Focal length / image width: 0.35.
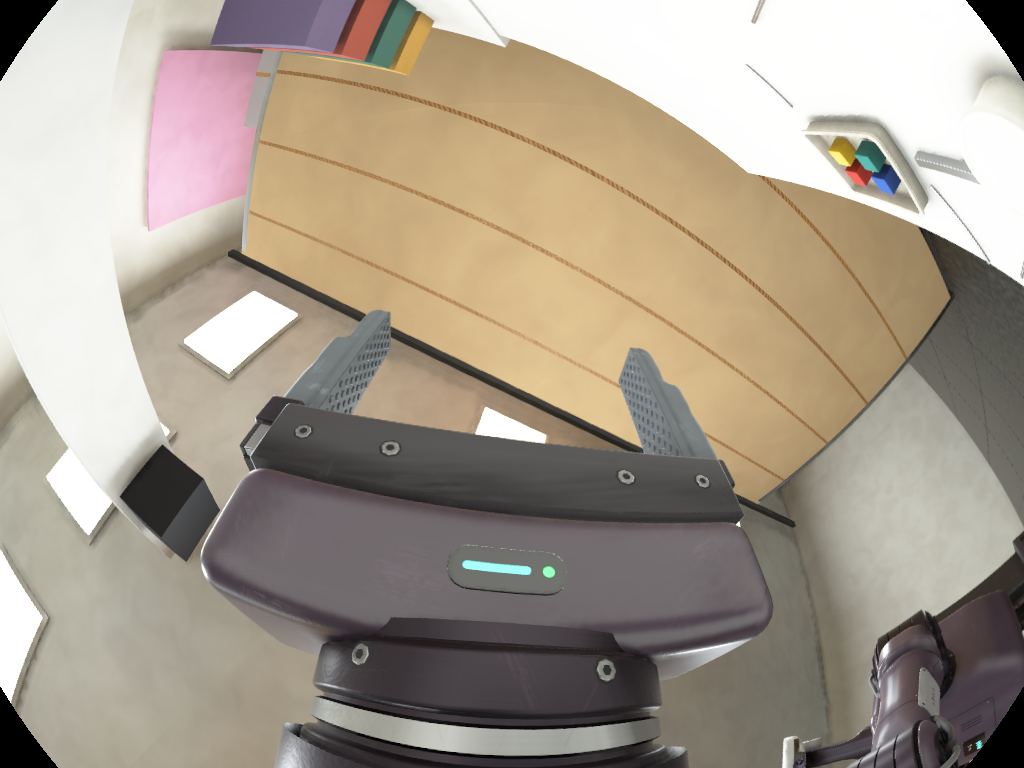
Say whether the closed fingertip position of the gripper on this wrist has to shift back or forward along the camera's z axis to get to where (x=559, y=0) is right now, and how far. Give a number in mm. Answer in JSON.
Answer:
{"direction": "forward", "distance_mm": 175}

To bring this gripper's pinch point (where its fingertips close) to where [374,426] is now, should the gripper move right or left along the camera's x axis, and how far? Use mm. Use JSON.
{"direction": "left", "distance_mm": 29}

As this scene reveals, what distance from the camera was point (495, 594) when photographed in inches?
1.88

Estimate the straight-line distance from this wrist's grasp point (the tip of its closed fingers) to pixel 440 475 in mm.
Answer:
103

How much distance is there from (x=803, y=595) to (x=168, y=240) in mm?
9723

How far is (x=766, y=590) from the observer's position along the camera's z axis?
0.163 ft

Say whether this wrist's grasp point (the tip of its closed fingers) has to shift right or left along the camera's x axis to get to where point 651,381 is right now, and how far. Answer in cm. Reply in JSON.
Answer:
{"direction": "right", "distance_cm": 5.7}

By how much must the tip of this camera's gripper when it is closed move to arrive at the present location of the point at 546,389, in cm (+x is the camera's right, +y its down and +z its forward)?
(19.4, 4.8, 183.2)

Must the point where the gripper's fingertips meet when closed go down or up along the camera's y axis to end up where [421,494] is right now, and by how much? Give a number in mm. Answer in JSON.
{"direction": "down", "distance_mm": 38}

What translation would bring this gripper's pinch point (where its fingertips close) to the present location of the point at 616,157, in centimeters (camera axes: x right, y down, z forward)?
(43.2, -91.6, 106.7)

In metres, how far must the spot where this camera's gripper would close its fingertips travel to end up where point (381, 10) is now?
0.939

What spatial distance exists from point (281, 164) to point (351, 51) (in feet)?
4.433

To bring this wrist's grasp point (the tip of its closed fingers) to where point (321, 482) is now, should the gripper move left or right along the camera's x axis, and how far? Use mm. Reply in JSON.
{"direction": "left", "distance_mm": 36}

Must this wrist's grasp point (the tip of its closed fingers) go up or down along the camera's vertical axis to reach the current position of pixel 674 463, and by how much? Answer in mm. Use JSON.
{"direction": "down", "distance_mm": 36}

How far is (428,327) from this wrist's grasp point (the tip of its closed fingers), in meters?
1.805

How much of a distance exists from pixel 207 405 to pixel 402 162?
98.84 inches

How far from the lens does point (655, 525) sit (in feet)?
0.208

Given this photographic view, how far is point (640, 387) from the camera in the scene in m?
0.142

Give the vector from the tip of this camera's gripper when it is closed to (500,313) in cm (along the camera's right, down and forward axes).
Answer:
(-5.6, -33.5, 160.3)

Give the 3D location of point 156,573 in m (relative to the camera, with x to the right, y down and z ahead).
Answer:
(-2.271, 1.210, 1.233)
